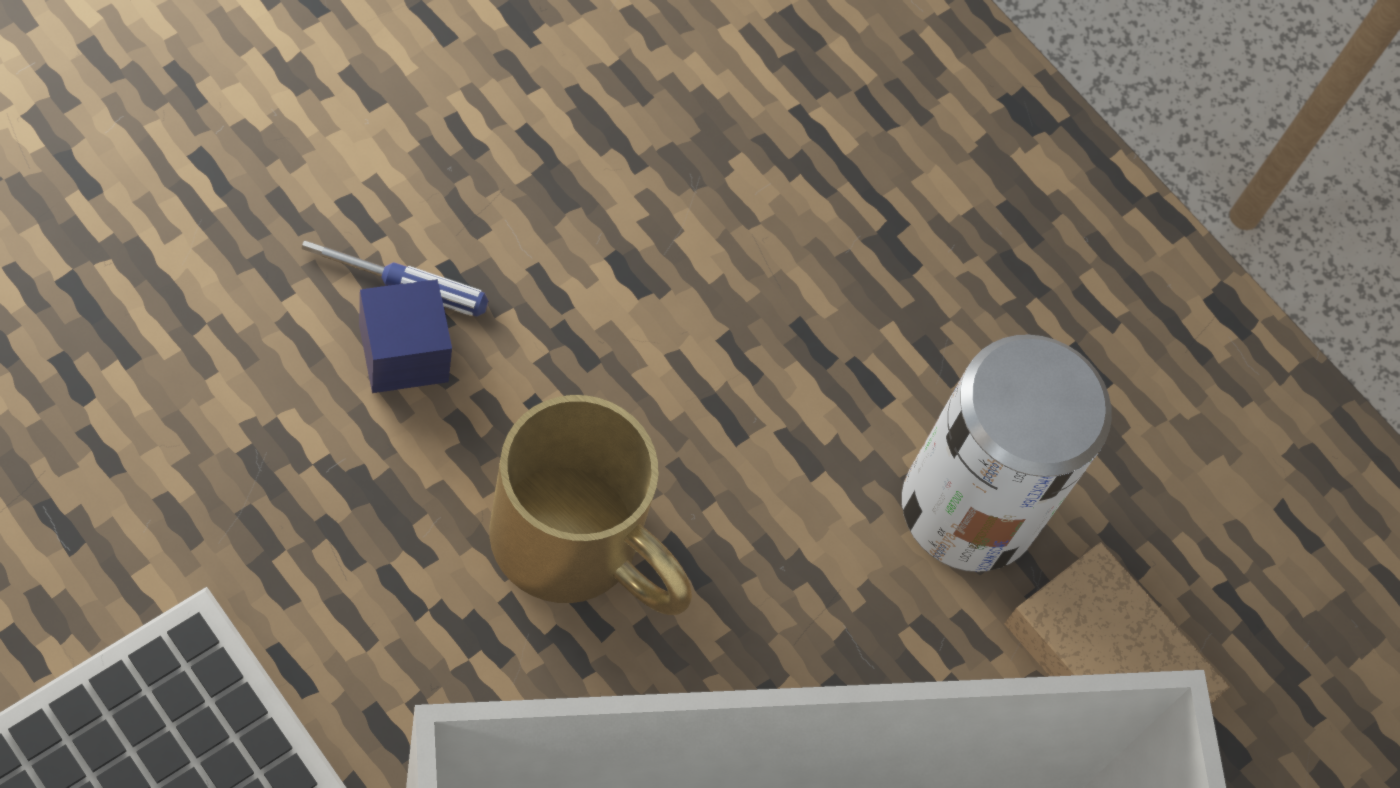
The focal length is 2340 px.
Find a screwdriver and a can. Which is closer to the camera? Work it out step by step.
Screwdriver: pixel (404, 274), depth ≈ 109.3 cm
Can: pixel (1005, 452), depth ≈ 97.5 cm
Depths: 97.5 < 109.3
Closer to the camera: can
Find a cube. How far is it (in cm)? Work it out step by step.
Position in the image: (405, 335)
Endpoints: (397, 284), (412, 387)
Size in pixels = √((412 - 397)² + (387 - 284)²) = 104 px
Real size ≈ 4.8 cm
Distance from the camera = focal length × real size / size in pixels = 2340 × 4.8 / 104 = 108.0 cm
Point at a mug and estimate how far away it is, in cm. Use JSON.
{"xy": [581, 491], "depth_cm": 106.8}
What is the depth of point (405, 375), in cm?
106.9
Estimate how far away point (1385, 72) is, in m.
2.240
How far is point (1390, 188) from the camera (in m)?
2.183
